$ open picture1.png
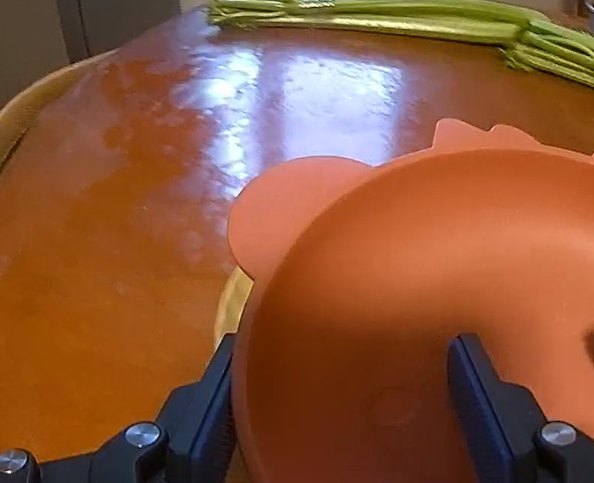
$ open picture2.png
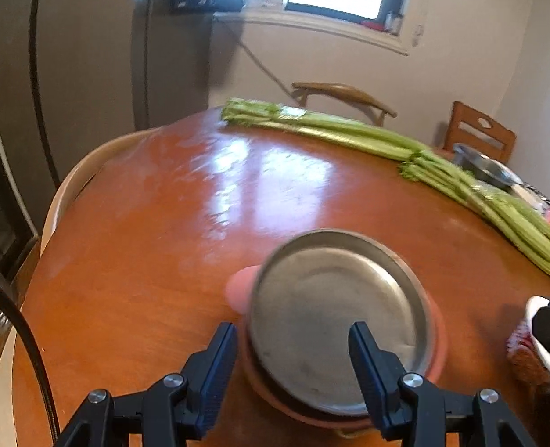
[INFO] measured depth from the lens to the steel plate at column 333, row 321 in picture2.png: 0.178 metres
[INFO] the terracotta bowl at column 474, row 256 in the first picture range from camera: 0.137 metres
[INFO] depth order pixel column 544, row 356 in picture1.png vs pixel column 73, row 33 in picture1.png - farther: pixel column 73, row 33 in picture1.png
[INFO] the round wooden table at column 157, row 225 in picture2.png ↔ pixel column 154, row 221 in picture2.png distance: 0.008 metres
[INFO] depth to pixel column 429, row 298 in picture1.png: 0.134 metres
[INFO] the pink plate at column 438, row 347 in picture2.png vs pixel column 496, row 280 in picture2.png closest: the pink plate at column 438, row 347 in picture2.png
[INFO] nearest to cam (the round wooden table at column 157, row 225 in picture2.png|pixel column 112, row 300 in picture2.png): pixel column 112, row 300 in picture2.png
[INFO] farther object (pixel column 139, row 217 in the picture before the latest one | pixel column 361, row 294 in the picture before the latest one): pixel column 139, row 217 in the picture before the latest one
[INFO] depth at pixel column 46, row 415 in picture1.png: 0.200 metres
